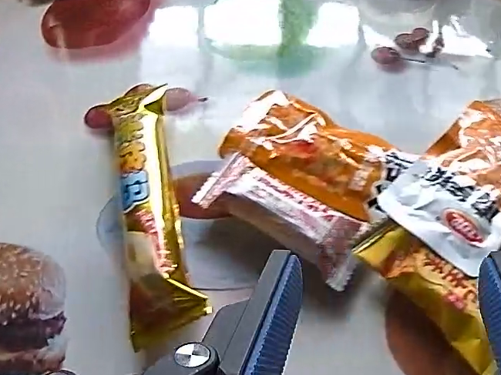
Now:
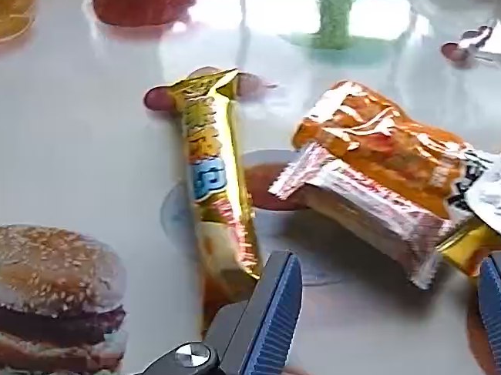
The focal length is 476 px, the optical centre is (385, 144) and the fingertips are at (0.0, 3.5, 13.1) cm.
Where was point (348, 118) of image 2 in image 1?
[272, 126]
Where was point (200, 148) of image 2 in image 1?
[127, 163]
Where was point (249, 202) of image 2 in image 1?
[174, 212]
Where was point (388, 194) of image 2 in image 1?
[302, 199]
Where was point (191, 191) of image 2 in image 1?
[120, 203]
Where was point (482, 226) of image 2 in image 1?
[397, 227]
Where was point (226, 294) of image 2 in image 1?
[148, 298]
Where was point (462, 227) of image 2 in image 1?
[379, 229]
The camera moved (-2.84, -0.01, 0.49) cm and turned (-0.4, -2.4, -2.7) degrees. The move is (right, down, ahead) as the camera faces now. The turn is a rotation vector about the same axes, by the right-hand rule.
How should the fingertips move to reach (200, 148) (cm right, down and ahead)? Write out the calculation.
In image 1: (127, 163)
Lens distortion: too large to triangulate
Estimated depth ≈ 18.3 cm
Right of the camera ≈ -7.5 cm
Down from the camera ≈ 0.2 cm
From the fingertips = (right, down, depth) − fingertips = (-7.5, 0.2, 18.3) − (0.0, 3.5, 13.1) = (-7.5, -3.3, 5.2) cm
Between the fingers? no
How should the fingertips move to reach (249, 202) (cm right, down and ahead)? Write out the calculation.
In image 1: (174, 212)
Lens distortion: too large to triangulate
Estimated depth ≈ 18.2 cm
Right of the camera ≈ -5.4 cm
Down from the camera ≈ 2.3 cm
From the fingertips = (right, down, depth) − fingertips = (-5.4, 2.3, 18.2) − (0.0, 3.5, 13.1) = (-5.4, -1.2, 5.1) cm
Between the fingers? no
